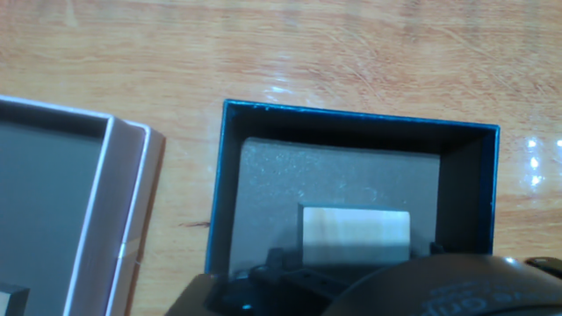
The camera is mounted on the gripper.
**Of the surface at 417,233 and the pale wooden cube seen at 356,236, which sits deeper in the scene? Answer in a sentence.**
Out of the surface at 417,233 and the pale wooden cube seen at 356,236, the one further from the camera is the surface at 417,233.

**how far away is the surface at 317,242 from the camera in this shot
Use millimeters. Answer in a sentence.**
Looking through the camera, the surface at 317,242 is about 210 mm away.

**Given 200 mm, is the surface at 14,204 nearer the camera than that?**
no

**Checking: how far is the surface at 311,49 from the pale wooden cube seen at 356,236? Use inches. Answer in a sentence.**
Taking depth into account, the surface at 311,49 and the pale wooden cube seen at 356,236 are 5.9 in apart.

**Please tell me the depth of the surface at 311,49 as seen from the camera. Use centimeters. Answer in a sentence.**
The z-distance from the camera to the surface at 311,49 is 29.3 cm.

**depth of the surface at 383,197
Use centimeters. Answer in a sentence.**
The range from the camera to the surface at 383,197 is 27.6 cm.

